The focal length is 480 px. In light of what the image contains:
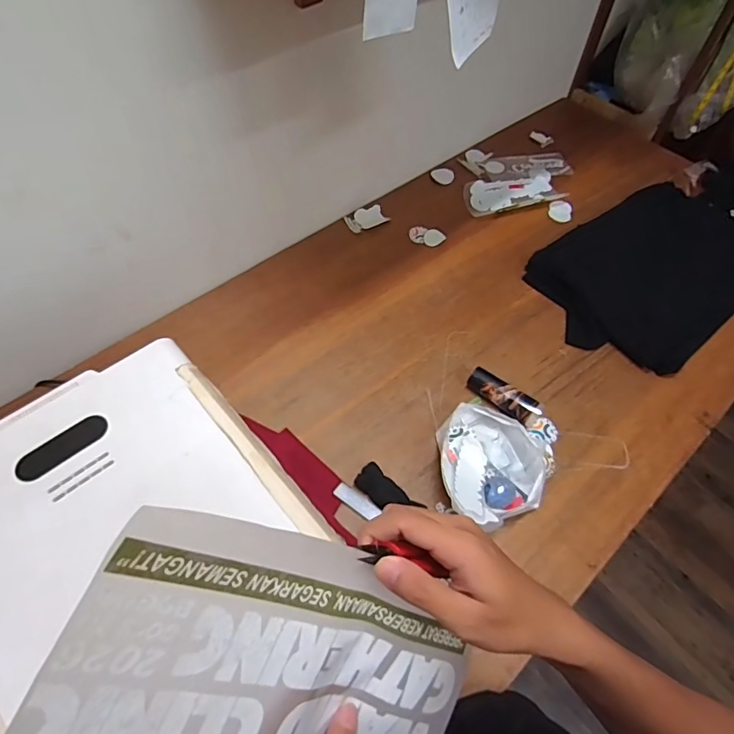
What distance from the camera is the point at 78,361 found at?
0.957 m

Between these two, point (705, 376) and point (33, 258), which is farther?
point (705, 376)

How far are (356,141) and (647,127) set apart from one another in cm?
89.8

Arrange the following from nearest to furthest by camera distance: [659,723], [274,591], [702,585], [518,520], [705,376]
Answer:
[274,591] < [659,723] < [518,520] < [705,376] < [702,585]

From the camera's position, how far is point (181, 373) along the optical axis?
73.0 centimetres

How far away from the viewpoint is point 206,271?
100.9cm

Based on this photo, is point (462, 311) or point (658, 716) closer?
point (658, 716)

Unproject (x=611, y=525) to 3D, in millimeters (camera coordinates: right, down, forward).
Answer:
(415, 269, 807)

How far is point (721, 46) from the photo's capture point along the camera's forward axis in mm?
1240

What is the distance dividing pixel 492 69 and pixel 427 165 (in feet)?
1.034

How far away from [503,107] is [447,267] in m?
0.620

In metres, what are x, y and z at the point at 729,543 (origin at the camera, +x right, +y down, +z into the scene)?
(1.194, 0.581, 1.567)

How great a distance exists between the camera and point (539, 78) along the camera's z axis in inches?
55.28

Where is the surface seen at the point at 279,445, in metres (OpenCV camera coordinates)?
(-0.153, 0.136, 0.831)

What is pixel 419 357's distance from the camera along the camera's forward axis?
97.2 cm

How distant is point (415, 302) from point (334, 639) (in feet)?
2.745

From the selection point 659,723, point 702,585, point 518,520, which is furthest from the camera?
point 702,585

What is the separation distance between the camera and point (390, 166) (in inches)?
48.20

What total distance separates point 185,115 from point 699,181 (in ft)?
4.202

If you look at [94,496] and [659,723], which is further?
[94,496]

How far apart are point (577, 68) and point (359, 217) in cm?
93.0

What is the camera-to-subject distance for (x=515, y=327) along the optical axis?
40.61 inches

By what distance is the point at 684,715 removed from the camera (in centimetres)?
31.6
